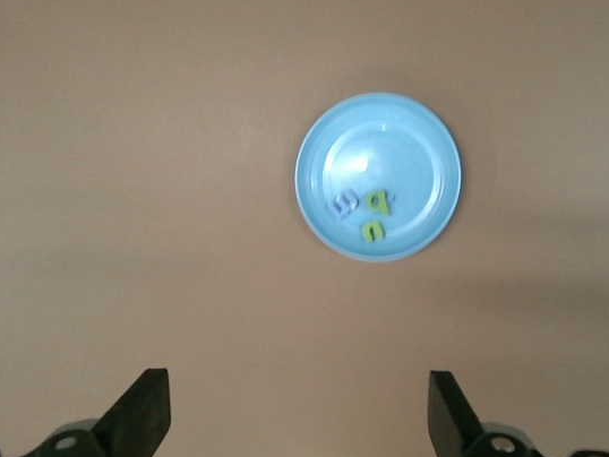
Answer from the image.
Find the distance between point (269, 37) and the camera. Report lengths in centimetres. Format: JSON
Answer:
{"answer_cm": 56.1}
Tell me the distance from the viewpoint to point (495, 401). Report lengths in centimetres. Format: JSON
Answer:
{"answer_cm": 54.7}
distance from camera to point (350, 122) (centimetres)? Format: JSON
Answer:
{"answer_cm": 54.0}
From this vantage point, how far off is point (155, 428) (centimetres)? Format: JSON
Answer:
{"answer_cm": 14.2}
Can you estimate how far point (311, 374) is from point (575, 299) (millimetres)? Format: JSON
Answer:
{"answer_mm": 350}
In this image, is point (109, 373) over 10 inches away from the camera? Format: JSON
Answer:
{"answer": true}
